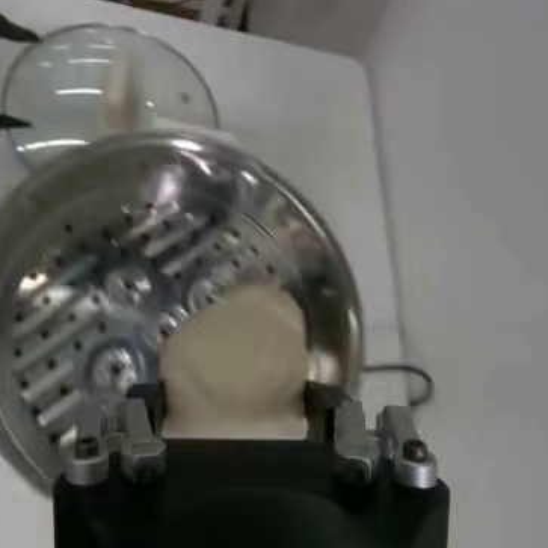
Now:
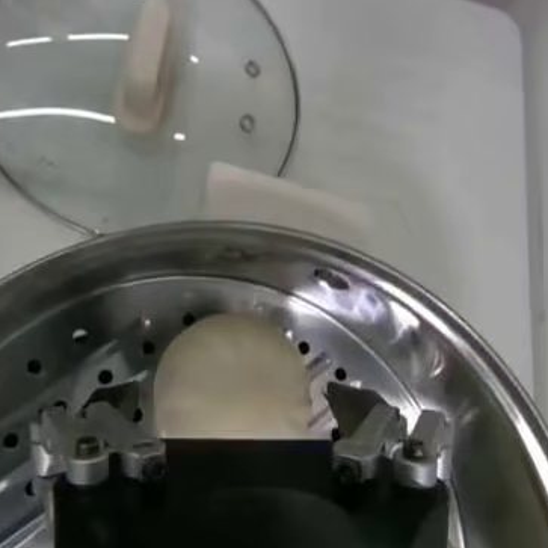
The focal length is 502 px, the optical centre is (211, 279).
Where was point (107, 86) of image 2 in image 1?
[92, 114]
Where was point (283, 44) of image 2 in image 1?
[205, 84]
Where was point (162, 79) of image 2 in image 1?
[127, 102]
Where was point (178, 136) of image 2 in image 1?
hidden
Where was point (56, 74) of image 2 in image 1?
[58, 108]
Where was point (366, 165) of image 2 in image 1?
[266, 155]
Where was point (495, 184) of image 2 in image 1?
[356, 164]
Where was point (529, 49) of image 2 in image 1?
[373, 80]
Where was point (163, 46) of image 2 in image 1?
[126, 82]
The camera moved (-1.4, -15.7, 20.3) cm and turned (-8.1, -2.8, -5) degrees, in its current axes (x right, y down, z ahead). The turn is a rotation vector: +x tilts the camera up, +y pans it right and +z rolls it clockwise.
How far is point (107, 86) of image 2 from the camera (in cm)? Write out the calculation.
Match in image 1: (92, 114)
Lens distortion: small
Corrected for the turn = (92, 114) rotated by (8.1, 2.8, 5) degrees = (130, 24)
Disparity in y = 24 - 86 = -62 px
Pixels from centre = 24 - 279 = -255 px
Depth = (focal length · move down - pixels from centre · move ahead) / disparity = (502 · (-15.7) - (-255) · 20.3) / (-62) = (-7881.4 - (-5176.5)) / (-62) = -2704.9 / (-62) = 43.6 cm
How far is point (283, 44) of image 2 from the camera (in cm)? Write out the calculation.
Match in image 1: (205, 84)
Lens distortion: small
Corrected for the turn = (205, 84) rotated by (8.1, 2.8, 5) degrees = (251, -2)
Disparity in y = -2 - 44 = -46 px
Pixels from centre = -2 - 279 = -281 px
Depth = (focal length · move down - pixels from centre · move ahead) / disparity = (502 · (-15.7) - (-281) · 20.3) / (-46) = (-7881.4 - (-5704.3)) / (-46) = -2177.1 / (-46) = 47.3 cm
